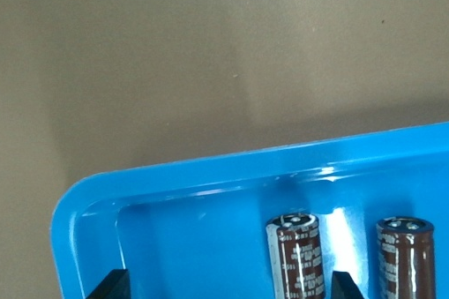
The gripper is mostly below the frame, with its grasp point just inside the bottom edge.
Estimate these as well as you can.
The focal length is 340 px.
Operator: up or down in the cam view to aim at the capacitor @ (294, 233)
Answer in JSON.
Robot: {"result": "up"}
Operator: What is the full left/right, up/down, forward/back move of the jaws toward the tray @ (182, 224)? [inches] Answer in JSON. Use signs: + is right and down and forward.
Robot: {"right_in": -1, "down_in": -1, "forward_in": 2}
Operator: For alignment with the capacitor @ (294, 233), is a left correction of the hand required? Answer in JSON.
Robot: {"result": false}
